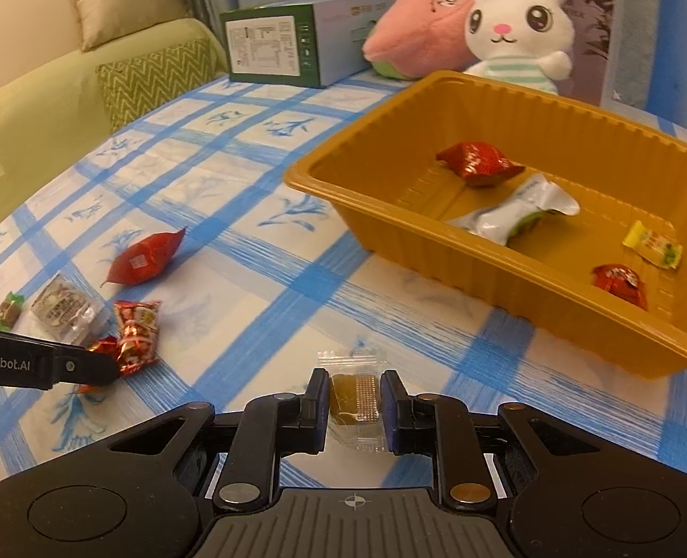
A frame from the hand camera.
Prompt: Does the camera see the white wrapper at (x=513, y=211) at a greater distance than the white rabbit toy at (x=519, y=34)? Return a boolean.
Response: False

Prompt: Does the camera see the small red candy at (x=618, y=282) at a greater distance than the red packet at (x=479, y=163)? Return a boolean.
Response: False

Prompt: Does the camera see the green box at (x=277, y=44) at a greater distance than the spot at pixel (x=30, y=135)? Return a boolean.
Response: False

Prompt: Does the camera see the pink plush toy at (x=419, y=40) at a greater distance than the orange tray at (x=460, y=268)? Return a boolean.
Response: True

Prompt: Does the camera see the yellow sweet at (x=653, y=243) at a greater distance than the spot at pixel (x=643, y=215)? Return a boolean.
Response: False

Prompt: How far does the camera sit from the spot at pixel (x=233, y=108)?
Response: 49.3cm

